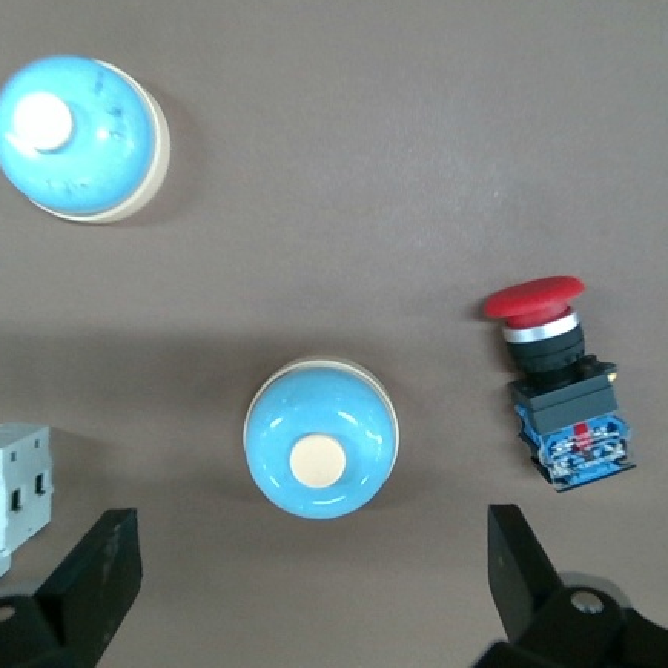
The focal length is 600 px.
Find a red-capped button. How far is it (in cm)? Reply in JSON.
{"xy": [535, 303], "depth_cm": 21.8}
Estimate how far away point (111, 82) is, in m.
0.22
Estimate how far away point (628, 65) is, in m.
0.24
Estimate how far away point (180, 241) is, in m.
0.25
